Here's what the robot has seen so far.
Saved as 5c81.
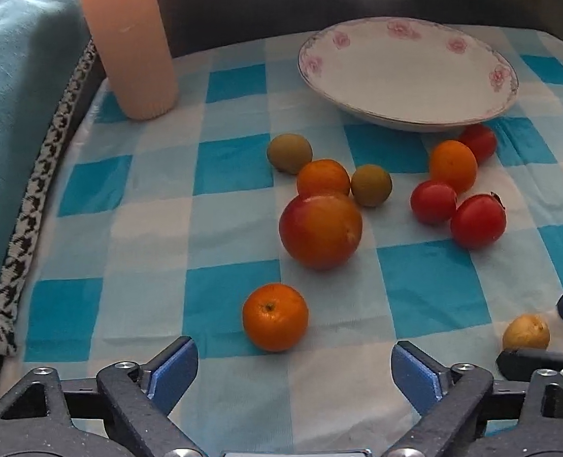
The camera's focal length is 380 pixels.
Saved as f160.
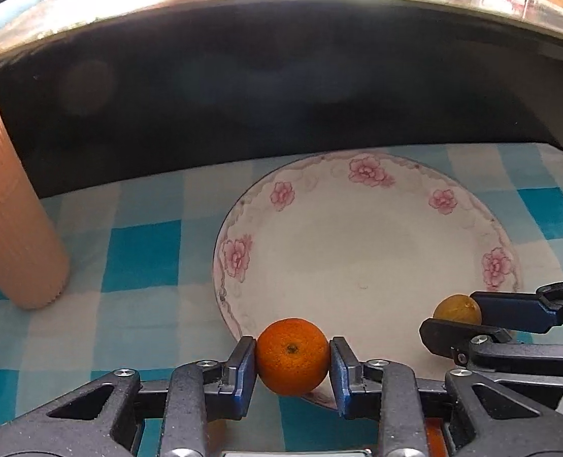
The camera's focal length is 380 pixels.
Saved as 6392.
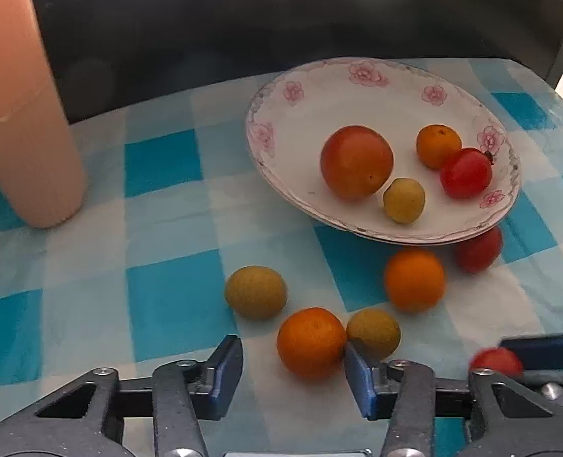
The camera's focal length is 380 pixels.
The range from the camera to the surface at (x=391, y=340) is 0.165 m.
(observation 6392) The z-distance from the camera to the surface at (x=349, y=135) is 0.206 m.
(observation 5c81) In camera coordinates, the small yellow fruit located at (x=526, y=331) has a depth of 0.153 m.
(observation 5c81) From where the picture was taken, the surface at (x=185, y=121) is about 0.311 m away.
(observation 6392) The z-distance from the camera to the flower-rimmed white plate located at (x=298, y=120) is 0.267 m.
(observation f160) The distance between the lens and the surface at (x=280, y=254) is 0.241 m.
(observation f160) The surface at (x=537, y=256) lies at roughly 0.245 m from the camera.
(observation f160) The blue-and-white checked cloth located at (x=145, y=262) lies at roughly 0.252 m from the camera.
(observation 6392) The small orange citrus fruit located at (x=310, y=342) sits 0.144 m from the camera.
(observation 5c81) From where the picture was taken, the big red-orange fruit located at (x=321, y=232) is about 0.188 m away.
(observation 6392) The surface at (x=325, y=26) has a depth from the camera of 0.289 m.
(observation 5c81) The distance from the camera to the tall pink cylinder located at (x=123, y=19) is 0.239 m.
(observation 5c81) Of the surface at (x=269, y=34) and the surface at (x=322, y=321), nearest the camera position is the surface at (x=322, y=321).
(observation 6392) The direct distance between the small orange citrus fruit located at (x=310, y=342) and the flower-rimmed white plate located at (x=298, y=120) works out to 0.173 m.
